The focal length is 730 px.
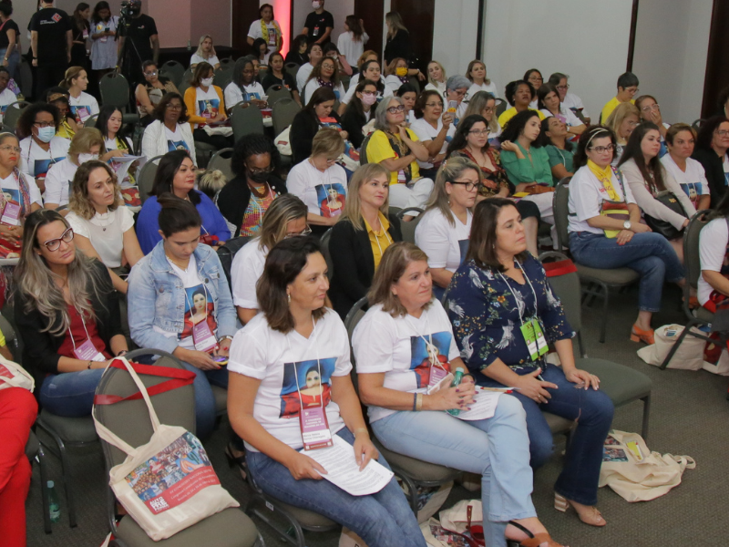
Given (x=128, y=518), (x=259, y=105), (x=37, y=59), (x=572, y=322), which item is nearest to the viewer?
(x=128, y=518)

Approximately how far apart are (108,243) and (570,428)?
2.50 metres

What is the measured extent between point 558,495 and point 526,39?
8.00m

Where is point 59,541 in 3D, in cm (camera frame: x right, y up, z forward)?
(-112, -99, 267)

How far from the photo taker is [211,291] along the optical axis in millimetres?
3166

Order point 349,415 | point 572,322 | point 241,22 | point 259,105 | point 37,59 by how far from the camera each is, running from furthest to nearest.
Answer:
point 241,22 > point 37,59 > point 259,105 > point 572,322 > point 349,415

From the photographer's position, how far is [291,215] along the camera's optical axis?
3285mm

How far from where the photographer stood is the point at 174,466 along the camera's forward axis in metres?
2.19

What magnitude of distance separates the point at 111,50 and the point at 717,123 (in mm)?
8968

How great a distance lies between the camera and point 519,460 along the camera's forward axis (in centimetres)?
252

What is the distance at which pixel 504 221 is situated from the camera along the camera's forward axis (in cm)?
295

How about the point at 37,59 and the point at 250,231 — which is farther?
the point at 37,59

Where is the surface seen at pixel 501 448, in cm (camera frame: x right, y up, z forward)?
(48, -61, 253)

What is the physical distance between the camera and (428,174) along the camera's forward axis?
574 cm

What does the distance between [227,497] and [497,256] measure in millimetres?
1443

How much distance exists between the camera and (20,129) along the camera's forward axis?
5.29m

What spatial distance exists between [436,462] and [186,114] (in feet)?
14.2

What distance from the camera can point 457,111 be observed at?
7.88m

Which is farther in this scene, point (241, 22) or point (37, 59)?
point (241, 22)

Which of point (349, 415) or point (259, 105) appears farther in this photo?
point (259, 105)

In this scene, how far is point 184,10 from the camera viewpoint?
13.0m

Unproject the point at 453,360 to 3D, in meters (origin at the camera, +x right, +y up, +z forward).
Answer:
(0.35, -0.34, 2.86)

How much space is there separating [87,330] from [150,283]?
308 mm
